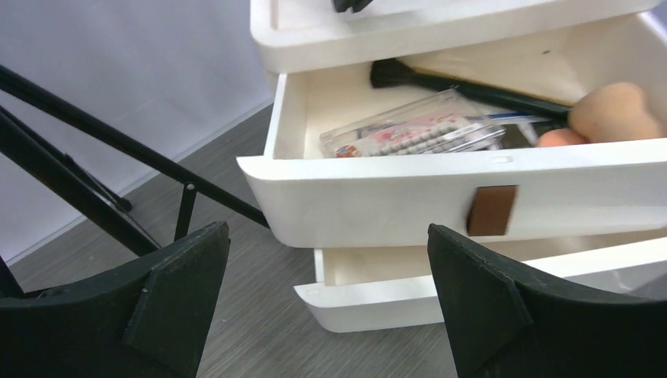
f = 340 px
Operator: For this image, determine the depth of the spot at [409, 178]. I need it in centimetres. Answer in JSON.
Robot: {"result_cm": 16.2}
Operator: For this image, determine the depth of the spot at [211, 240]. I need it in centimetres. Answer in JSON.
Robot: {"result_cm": 12.8}
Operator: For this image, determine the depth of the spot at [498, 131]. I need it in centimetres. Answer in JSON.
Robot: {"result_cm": 24.7}
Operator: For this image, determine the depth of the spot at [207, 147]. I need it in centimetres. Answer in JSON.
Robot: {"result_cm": 52.9}
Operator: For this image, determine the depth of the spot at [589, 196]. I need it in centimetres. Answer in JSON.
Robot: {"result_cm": 17.0}
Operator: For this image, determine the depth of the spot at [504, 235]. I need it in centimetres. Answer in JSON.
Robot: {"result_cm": 19.6}
